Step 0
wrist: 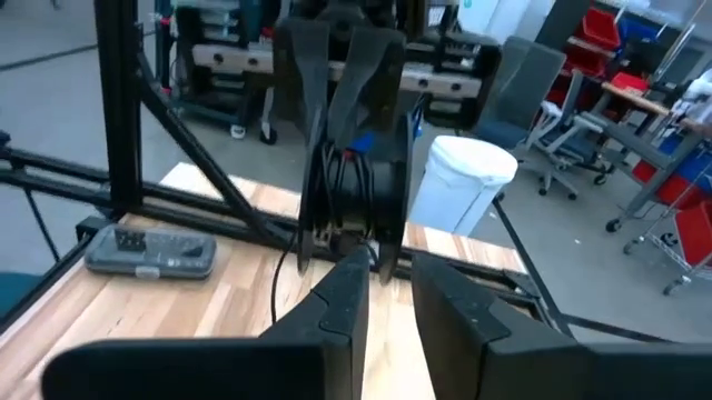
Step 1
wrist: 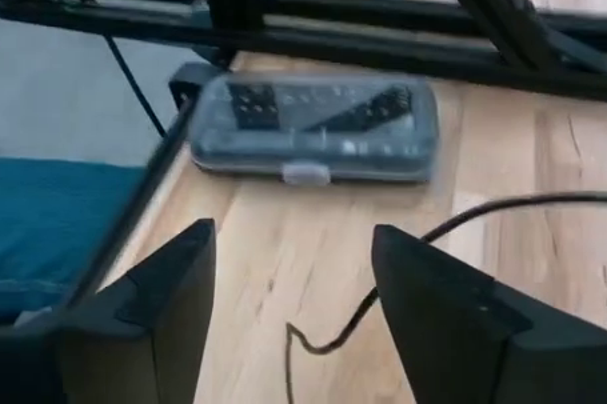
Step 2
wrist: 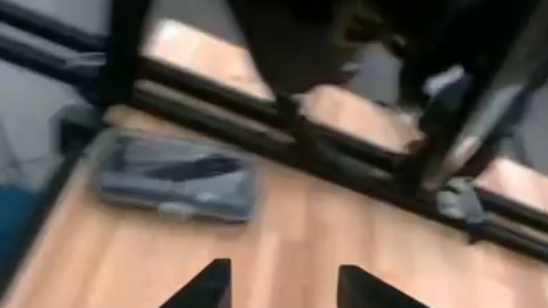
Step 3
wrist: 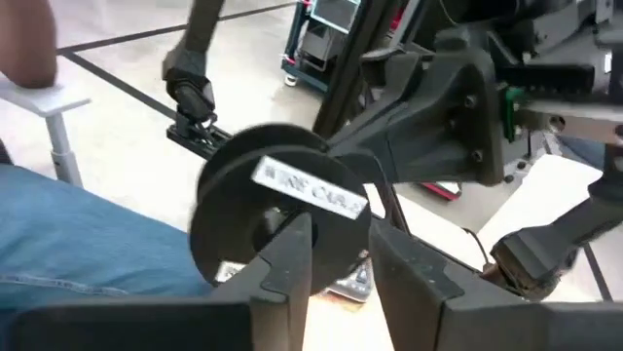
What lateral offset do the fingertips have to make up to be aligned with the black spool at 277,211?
23 mm to the left
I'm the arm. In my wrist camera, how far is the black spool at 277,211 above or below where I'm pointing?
7 mm up
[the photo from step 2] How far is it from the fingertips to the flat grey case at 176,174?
316 mm
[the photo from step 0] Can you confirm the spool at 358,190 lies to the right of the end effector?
no
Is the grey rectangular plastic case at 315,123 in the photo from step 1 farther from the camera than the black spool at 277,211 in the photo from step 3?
yes
